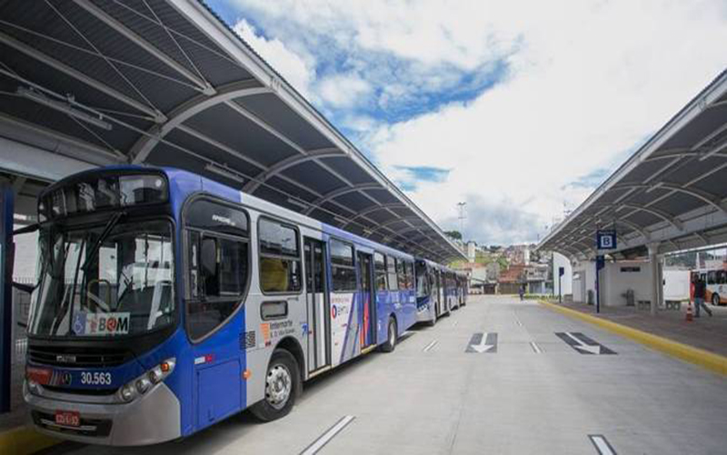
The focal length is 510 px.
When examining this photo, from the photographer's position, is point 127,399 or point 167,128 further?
point 167,128

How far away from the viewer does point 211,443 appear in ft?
20.5

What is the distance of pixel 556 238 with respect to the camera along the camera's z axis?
37688 millimetres

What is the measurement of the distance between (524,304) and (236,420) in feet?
142

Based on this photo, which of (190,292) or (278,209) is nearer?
(190,292)

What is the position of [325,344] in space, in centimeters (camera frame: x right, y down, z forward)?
(-68, 210, 911)

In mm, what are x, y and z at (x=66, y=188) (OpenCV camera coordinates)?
(-3361, -438, 5746)

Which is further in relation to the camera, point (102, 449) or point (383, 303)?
point (383, 303)

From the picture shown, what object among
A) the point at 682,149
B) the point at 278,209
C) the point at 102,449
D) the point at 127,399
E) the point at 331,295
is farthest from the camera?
the point at 682,149

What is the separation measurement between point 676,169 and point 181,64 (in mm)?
14448

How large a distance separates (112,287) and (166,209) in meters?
0.95

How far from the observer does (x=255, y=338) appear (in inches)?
261

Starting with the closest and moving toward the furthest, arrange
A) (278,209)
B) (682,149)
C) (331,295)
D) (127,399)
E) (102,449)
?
(127,399), (102,449), (278,209), (331,295), (682,149)

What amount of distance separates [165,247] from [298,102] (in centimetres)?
529

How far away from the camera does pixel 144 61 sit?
25.7 feet

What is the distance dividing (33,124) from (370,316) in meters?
7.82

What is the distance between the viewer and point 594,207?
75.0 ft

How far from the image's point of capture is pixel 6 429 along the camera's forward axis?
5973 mm

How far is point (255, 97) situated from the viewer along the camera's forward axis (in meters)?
9.22

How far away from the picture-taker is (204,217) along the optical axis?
5.79 m

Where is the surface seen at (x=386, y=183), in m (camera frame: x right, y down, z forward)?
(0.77, -1.47, 16.86)

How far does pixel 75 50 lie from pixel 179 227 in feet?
12.7

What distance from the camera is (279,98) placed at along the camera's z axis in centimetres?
920
